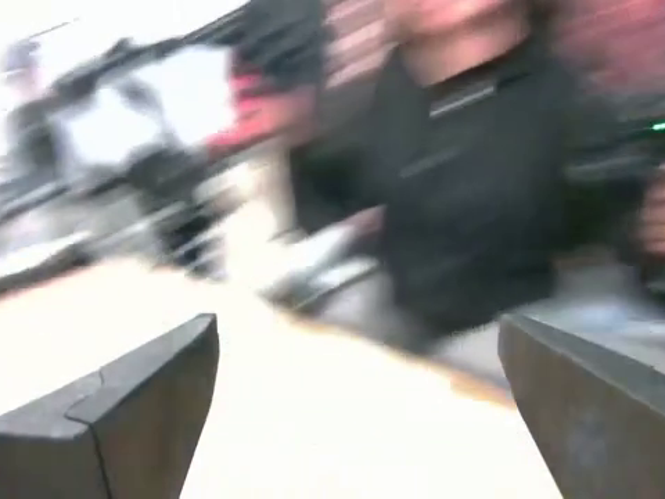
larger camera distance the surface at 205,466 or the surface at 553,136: the surface at 553,136
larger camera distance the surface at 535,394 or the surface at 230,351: the surface at 230,351
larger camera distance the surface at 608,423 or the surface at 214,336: the surface at 214,336
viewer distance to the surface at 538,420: 9.1 centimeters
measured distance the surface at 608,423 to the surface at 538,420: 2.1 centimeters
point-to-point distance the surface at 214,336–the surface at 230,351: 39.8 centimeters
